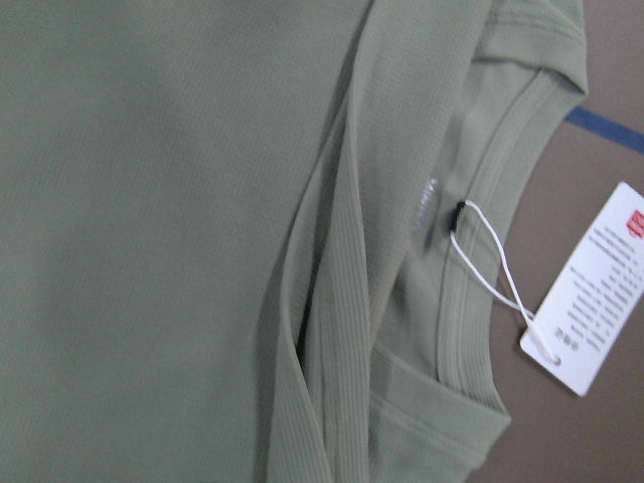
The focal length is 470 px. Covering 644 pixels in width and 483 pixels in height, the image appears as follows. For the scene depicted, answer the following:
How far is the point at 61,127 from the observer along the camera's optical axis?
0.196 m

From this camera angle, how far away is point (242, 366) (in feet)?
0.647

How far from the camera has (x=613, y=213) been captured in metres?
0.230

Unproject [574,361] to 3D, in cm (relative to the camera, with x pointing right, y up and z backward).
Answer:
(11.9, -5.8, -22.0)

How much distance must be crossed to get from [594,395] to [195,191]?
0.208m

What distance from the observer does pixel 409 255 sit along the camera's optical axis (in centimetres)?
21.4

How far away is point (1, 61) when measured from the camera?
19.5 centimetres

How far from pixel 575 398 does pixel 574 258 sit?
2.62 inches

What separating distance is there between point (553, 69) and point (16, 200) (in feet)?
0.832

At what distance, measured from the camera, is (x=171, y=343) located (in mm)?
194

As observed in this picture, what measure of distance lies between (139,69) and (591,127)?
217mm

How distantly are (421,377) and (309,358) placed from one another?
0.051 meters

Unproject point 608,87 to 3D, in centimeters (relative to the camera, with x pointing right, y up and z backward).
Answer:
(14.4, 7.7, -23.5)

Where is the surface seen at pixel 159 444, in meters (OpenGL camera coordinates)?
(-0.067, -0.083, -0.190)

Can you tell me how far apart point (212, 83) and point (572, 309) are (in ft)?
0.650

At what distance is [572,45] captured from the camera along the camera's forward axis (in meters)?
0.233

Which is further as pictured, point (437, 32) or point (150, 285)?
point (437, 32)

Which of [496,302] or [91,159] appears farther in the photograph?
[496,302]

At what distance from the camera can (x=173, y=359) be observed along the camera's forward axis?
0.636 feet

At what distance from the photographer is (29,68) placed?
0.646 feet

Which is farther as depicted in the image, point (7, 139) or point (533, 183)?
point (533, 183)
